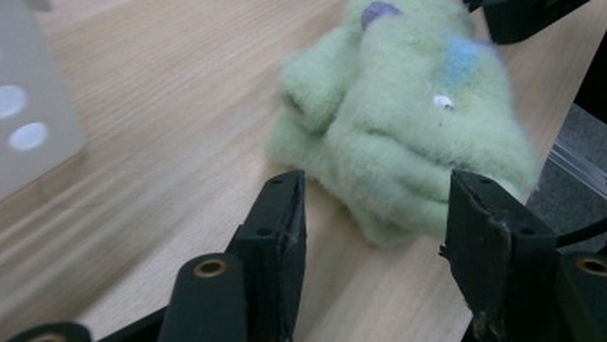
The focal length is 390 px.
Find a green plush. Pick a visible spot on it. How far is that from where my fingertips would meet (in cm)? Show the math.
Where the fingertips would meet: at (380, 198), depth ~ 11.4 cm
Green plush: at (397, 114), depth ~ 11.8 cm
Forward = object depth - fingertip depth = 11.8 - 11.4 = 0.4 cm
Right of the fingertips ~ 0.6 cm
Down from the fingertips ~ -2.5 cm
Distance = sqrt(forward**2 + right**2 + down**2) = sqrt(0.4**2 + 0.6**2 + (-2.5)**2) = 2.6 cm
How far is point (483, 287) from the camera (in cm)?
7.9
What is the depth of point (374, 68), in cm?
12.6
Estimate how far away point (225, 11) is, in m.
0.180
